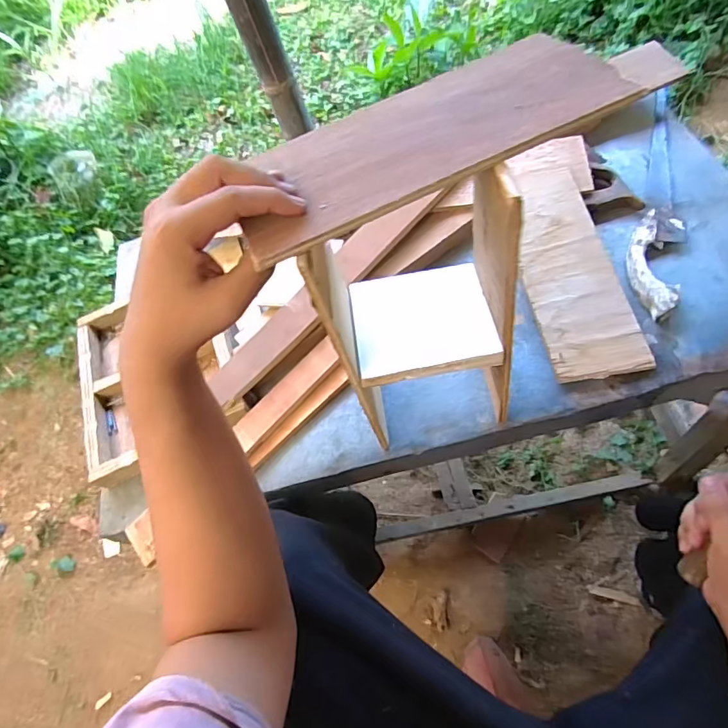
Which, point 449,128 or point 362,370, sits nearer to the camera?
point 449,128

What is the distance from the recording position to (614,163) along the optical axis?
690mm

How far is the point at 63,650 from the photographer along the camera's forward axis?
1.092m

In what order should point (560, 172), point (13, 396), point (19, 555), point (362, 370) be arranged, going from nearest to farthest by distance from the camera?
1. point (362, 370)
2. point (560, 172)
3. point (19, 555)
4. point (13, 396)

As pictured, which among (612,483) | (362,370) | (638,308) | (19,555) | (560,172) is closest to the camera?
(362,370)

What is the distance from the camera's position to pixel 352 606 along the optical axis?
0.451m

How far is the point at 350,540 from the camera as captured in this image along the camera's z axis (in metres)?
0.862

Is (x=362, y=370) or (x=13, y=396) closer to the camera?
(x=362, y=370)

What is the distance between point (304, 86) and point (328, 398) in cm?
175.6

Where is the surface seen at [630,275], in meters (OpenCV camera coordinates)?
(0.328, -0.109, 0.587)

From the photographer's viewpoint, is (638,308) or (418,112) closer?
(418,112)

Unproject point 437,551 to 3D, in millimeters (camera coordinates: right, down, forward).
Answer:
(157, 400, 1018)

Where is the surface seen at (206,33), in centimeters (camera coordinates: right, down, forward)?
(-65.3, -136.9, 197.9)

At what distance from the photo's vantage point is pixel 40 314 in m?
1.500

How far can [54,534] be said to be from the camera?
1.228 m

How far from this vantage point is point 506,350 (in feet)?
1.416

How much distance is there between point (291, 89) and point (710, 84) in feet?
3.825

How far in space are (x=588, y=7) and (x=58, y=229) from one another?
1840 mm

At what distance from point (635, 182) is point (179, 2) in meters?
2.445

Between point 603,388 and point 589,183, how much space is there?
292 mm

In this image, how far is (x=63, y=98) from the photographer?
2128 mm

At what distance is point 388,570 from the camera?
1.023m

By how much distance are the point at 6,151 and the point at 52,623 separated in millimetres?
1570
